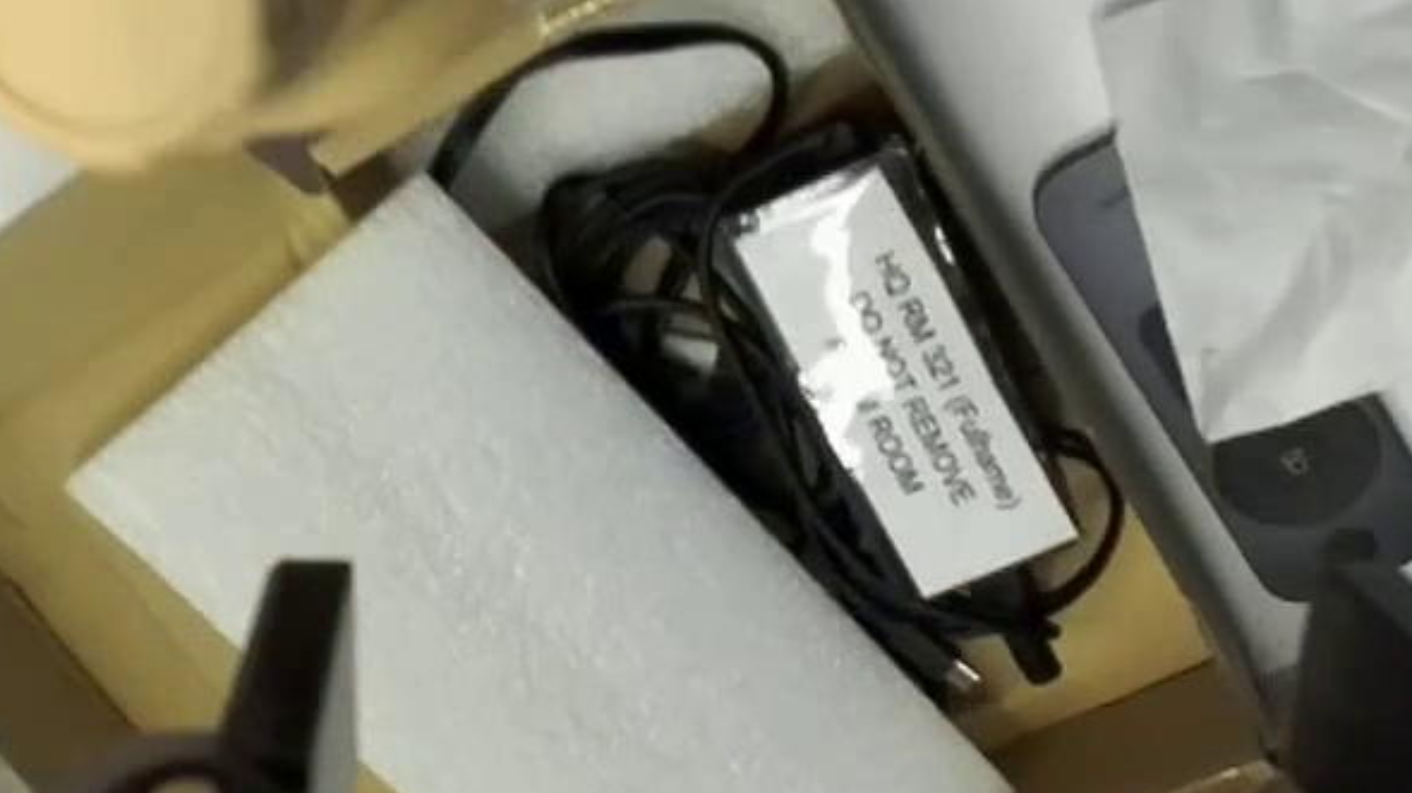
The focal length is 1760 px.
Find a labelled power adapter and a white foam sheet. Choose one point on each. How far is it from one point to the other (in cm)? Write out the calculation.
Labelled power adapter: at (914, 382), depth: about 40.2 cm
White foam sheet: at (535, 614), depth: about 43.9 cm
Offset in the image plane: about 10.3 cm
Depth offset = 43.9 - 40.2 = 3.7 cm
Total distance = sqrt(offset in the image plane^2 + depth offset^2) = sqrt(10.3^2 + 3.7^2) = 10.9 cm
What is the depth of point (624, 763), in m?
0.452
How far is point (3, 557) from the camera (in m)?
0.435
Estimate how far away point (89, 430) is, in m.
0.424
